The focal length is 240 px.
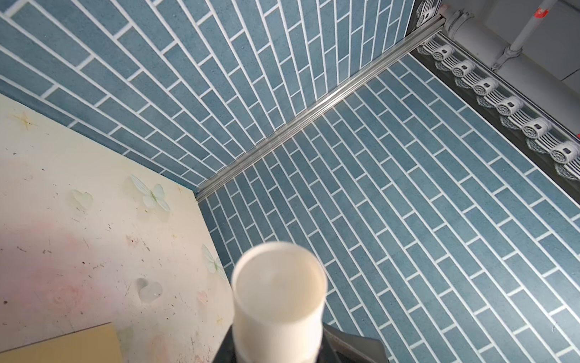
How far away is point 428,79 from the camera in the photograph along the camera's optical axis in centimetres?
78.1

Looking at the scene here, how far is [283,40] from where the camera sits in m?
0.571

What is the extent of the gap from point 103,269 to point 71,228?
0.071m

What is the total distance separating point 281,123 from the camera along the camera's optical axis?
0.806 meters

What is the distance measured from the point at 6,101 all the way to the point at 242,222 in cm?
56.9

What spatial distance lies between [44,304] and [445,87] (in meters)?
0.975

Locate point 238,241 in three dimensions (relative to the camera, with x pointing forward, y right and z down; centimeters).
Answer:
(76.2, -17.1, 18.4)

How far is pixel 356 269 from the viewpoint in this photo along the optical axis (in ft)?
2.163

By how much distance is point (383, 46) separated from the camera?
2.587 feet

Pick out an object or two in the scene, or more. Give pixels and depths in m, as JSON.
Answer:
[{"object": "envelope", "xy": [50, 361], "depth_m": 0.218}, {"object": "glue stick", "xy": [279, 294], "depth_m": 0.056}, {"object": "flowered worktop", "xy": [32, 201], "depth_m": 0.292}]

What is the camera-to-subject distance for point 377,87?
0.813m

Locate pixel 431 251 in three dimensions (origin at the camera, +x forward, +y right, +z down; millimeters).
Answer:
(633, 360, 170)

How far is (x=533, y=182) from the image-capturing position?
63.4 cm

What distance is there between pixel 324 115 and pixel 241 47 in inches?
14.84

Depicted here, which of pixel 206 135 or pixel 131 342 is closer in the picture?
pixel 131 342

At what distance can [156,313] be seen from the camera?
1.226ft

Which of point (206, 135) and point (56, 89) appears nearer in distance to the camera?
point (56, 89)

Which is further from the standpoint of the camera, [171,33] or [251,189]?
[251,189]
